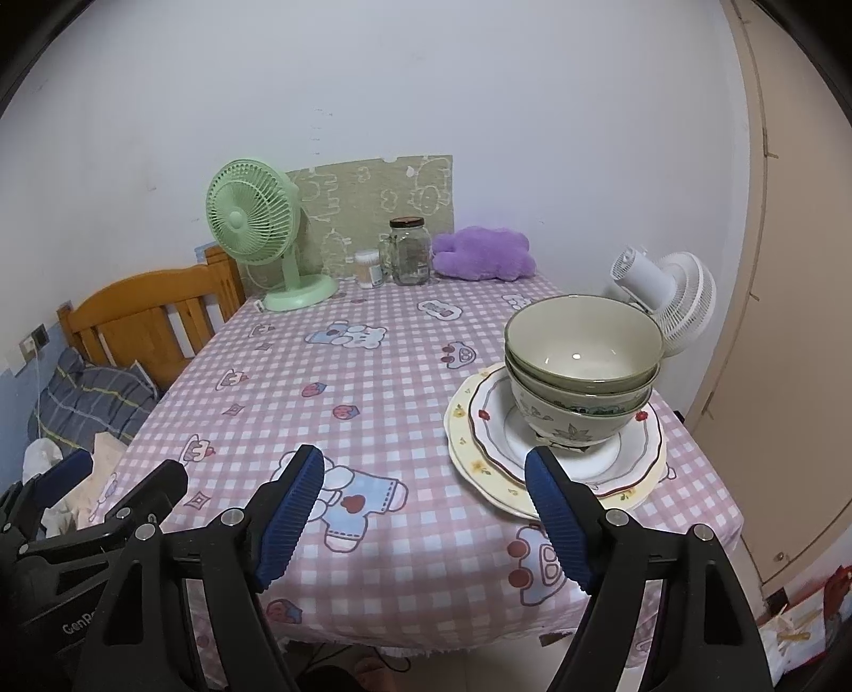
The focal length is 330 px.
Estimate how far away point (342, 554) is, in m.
0.219
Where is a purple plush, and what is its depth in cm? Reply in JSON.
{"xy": [474, 253], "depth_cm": 66.8}
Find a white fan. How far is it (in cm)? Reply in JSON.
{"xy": [676, 289], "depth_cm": 59.4}
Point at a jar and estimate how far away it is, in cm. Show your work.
Position in the image: (409, 244)
Opposite edges: (388, 251), (431, 251)
Span in the image = 431 - 388 = 43 px
Physical span ≈ 8.9 cm
Depth = focal length · physical span / span in the image = 330 · 8.9 / 43 = 68.3 cm
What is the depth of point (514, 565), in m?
0.204
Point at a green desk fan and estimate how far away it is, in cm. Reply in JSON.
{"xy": [253, 203], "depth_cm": 46.0}
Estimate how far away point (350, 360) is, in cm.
45.2
